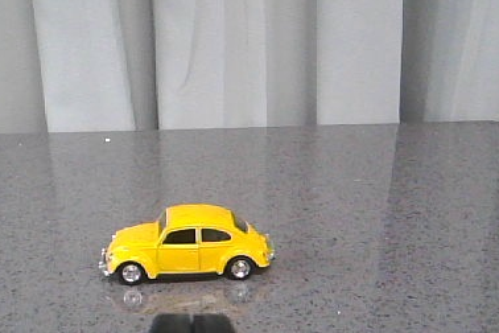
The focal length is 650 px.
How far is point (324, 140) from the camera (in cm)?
69.6
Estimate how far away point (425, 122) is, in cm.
75.6
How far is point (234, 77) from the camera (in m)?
0.73
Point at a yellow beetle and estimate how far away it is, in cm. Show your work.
Position in the image: (193, 238)
Edges: (107, 247), (268, 239)
Apparent size = √((268 − 107)² + (247 − 239)²) = 161 px
True size ≈ 10.5 cm
Depth = focal length × true size ÷ apparent size = 650 × 10.5 ÷ 161 = 42.4 cm
